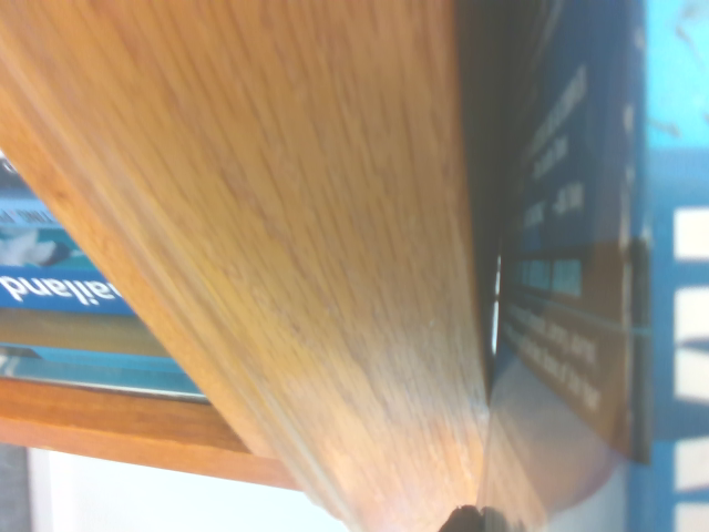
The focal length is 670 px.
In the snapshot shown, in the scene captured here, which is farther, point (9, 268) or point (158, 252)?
point (9, 268)

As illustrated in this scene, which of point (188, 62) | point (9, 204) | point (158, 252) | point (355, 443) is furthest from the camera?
point (9, 204)

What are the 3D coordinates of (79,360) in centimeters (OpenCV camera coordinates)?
(-13.1, 4.8, 32.0)

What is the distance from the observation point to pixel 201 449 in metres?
0.288

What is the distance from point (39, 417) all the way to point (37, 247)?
78 millimetres

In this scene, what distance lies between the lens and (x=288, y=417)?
197 millimetres

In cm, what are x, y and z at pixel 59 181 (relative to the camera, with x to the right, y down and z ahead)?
(-6.3, -1.7, 14.5)

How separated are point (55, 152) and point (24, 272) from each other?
196 millimetres

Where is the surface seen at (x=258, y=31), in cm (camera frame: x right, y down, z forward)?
(-1.2, -2.9, 8.5)

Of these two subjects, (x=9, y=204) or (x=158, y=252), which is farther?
(x=9, y=204)

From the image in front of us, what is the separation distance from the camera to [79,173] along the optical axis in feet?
0.435

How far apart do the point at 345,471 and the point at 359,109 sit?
158mm

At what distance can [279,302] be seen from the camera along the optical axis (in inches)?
5.49

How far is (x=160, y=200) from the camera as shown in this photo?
0.399ft

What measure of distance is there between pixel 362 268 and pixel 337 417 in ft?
0.253

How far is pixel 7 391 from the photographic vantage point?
12.65 inches

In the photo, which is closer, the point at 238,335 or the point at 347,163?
the point at 347,163

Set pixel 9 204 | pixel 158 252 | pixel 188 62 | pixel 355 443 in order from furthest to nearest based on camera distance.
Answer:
pixel 9 204 → pixel 355 443 → pixel 158 252 → pixel 188 62

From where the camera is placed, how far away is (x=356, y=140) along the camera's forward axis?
9.5 cm

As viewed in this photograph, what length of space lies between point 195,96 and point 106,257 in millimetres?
84

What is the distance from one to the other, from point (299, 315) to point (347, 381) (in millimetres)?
30

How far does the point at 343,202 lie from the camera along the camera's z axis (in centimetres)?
10.6

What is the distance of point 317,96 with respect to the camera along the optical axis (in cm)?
9.1
